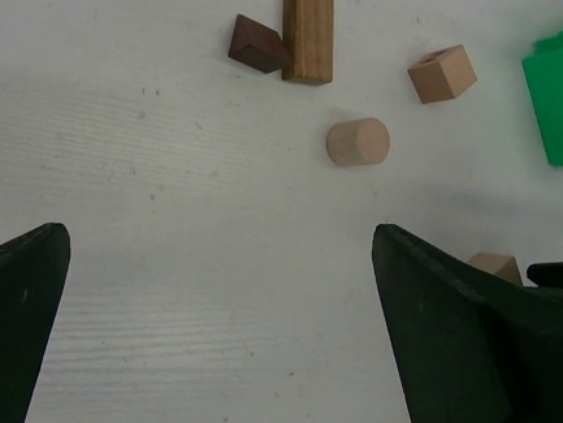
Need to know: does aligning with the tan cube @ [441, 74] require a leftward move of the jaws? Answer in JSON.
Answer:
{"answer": false}
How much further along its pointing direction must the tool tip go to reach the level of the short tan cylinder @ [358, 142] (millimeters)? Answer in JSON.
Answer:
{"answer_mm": 143}
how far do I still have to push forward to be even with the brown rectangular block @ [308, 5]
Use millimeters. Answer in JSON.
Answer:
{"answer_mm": 207}
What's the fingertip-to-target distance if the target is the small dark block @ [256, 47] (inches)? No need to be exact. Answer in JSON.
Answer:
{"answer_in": 7}
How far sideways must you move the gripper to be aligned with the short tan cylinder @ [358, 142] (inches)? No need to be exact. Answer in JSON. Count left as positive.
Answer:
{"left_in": -3}
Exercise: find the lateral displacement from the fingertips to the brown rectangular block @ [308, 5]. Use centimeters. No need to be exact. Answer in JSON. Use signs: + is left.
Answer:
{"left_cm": -5}
